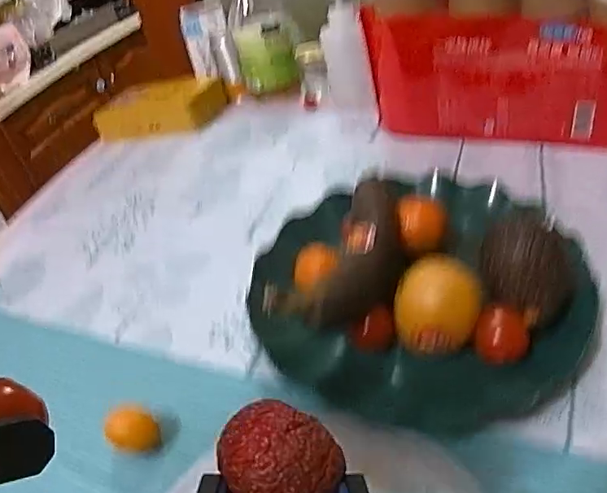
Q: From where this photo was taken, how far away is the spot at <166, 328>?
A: approximately 37.2 centimeters
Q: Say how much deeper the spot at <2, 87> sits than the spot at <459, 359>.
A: approximately 99.3 centimeters
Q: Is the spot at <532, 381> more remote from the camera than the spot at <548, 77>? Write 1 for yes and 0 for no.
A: 0
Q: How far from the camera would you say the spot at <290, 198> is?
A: approximately 47.5 centimeters
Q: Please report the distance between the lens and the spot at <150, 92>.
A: approximately 70.7 centimeters
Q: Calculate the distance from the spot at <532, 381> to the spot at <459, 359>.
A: approximately 5.1 centimeters
